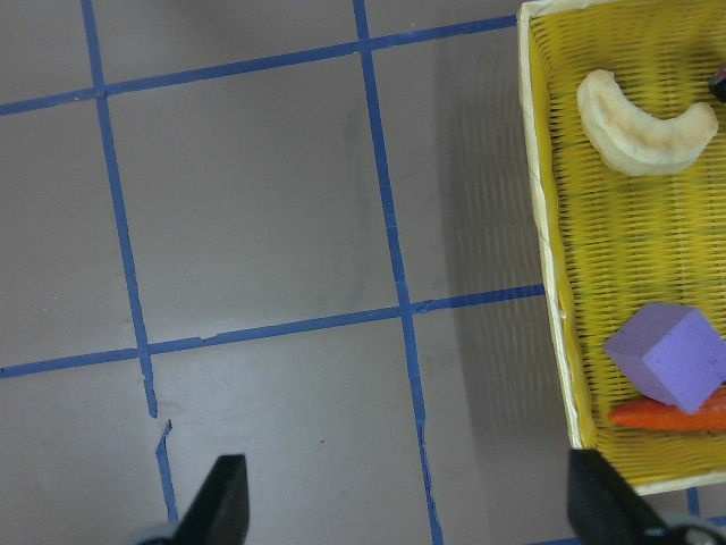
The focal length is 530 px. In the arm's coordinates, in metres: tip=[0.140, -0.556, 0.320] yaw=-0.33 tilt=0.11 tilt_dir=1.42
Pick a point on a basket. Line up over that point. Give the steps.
Basket: pixel (626, 243)
Going straight down, the gripper lands at: (389, 340)
Gap right in the picture: about 0.210 m
Gap up in the picture: about 0.082 m
Picture right, in the arm's axes = (cos(yaw), sin(yaw)) = (cos(-0.33), sin(-0.33)) = (0.946, -0.324)
Picture up, in the arm's axes = (-sin(yaw), cos(yaw)) = (0.324, 0.946)
Move = gap right * picture right + gap up * picture up = 0.210 * (0.946, -0.324) + 0.082 * (0.324, 0.946) = (0.225, 0.010) m
Goal = tip + move = (0.140, -0.556) + (0.225, 0.010) = (0.365, -0.546) m
Distance to move = sqrt(0.225^2 + 0.010^2) = 0.225 m
Lined up before the move (within 0.02 m)? 0.225 >= 0.02, so no
